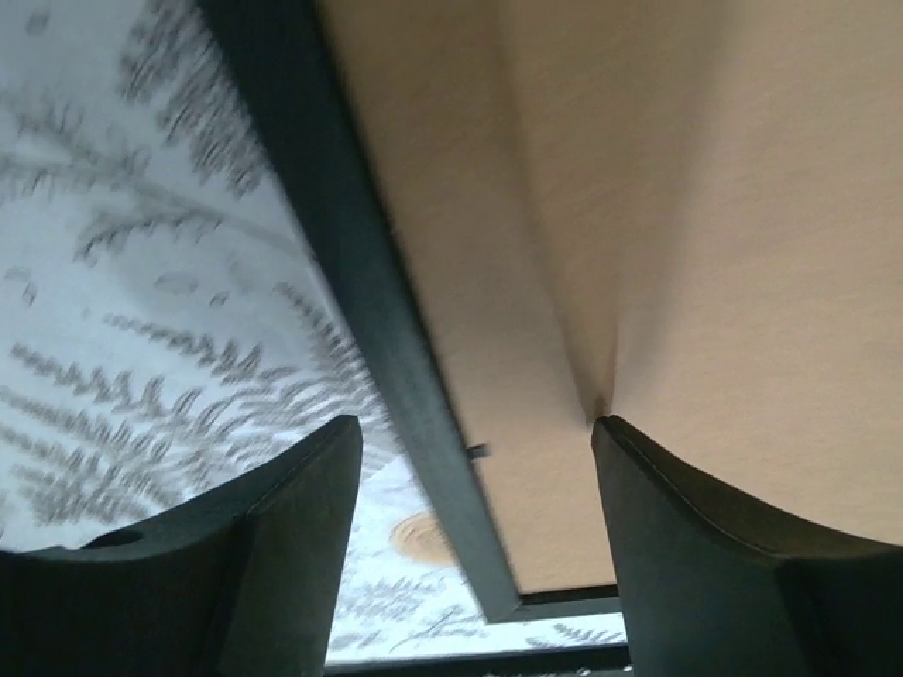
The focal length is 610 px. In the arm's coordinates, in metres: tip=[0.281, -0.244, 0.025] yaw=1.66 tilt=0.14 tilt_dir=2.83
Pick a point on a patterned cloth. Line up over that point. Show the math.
Patterned cloth: pixel (123, 351)
Spot straight below the gripper: (479, 392)
Error right in the picture ~ -0.089 m
Error up in the picture ~ 0.011 m
Picture right, in the arm's axes = (cos(yaw), sin(yaw)) = (cos(1.66), sin(1.66)) = (-0.089, 0.996)
Picture up, in the arm's axes = (-sin(yaw), cos(yaw)) = (-0.996, -0.089)
Move = error right * picture right + error up * picture up = -0.089 * (-0.089, 0.996) + 0.011 * (-0.996, -0.089) = (-0.003, -0.090) m
New position = tip + move = (0.281, -0.244) + (-0.003, -0.090) = (0.278, -0.334) m
Length of the move = sqrt((-0.003)**2 + (-0.090)**2) = 0.090 m
Lined up before moving (within 0.02 m)? 0.090 >= 0.02, so no
